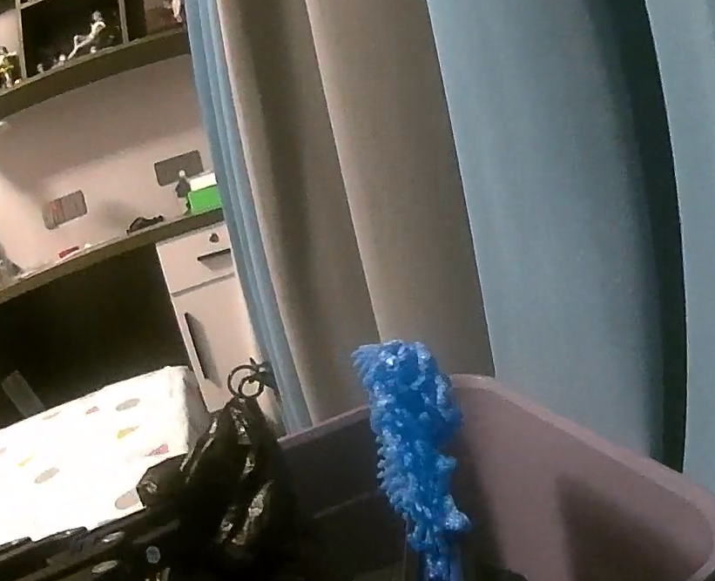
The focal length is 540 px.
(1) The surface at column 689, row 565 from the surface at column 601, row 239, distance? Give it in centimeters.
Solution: 16.1 cm
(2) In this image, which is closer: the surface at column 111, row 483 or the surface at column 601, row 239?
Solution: The surface at column 601, row 239
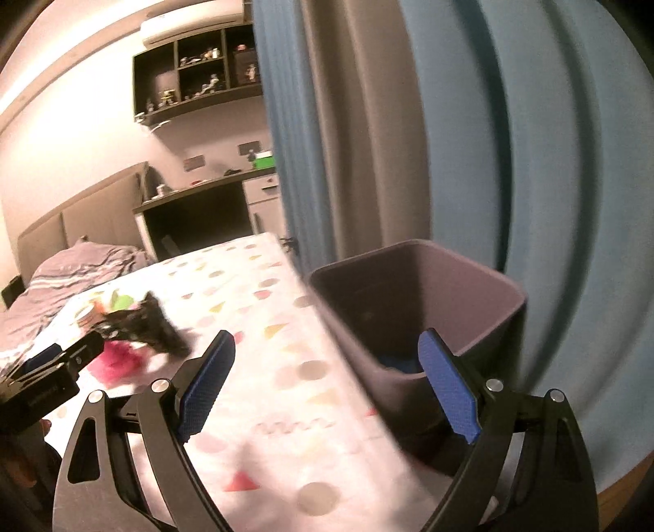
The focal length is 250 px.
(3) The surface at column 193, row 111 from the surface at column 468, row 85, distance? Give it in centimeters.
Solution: 199.1 cm
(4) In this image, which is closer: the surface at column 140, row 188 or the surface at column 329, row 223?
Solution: The surface at column 329, row 223
